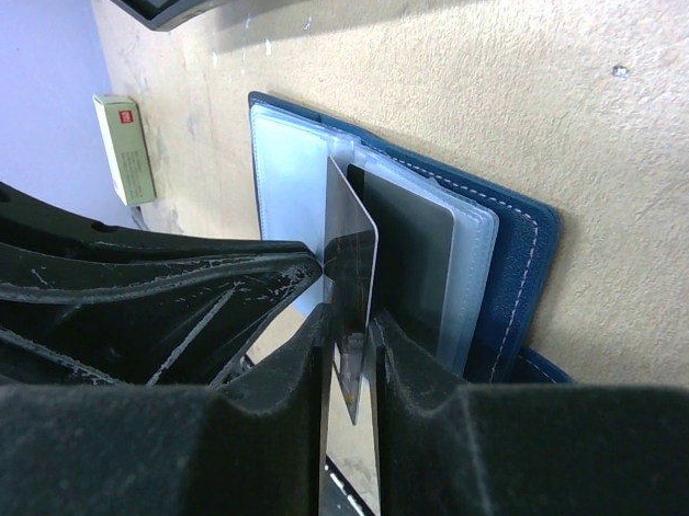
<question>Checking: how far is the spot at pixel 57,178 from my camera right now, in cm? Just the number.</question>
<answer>60.1</answer>
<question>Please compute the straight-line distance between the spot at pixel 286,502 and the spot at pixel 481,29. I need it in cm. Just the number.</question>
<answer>10.9</answer>
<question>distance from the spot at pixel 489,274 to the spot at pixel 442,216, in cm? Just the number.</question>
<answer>1.9</answer>
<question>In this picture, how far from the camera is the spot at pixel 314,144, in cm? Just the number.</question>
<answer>16.0</answer>
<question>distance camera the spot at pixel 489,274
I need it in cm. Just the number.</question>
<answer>11.1</answer>
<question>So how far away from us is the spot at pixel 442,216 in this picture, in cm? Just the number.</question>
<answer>11.2</answer>
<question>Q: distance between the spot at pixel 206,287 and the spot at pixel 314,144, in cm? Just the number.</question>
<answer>6.6</answer>
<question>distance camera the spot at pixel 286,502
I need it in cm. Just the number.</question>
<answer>6.8</answer>
